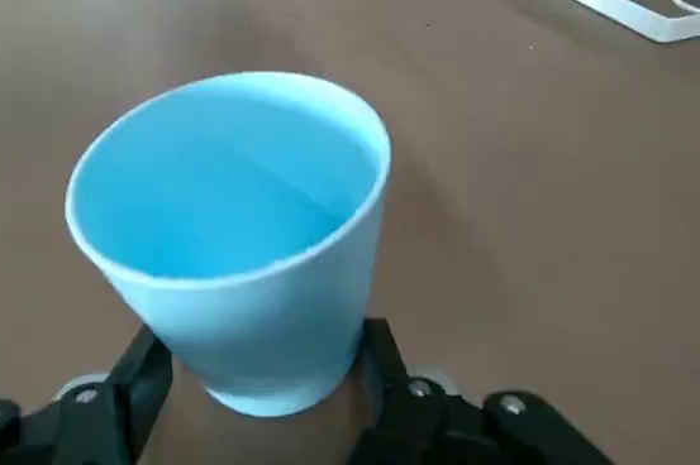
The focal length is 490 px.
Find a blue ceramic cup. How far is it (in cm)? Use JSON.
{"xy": [225, 205], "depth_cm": 16.3}
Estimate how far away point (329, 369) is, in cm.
14.0
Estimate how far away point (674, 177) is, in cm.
20.6
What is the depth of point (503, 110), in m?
0.257
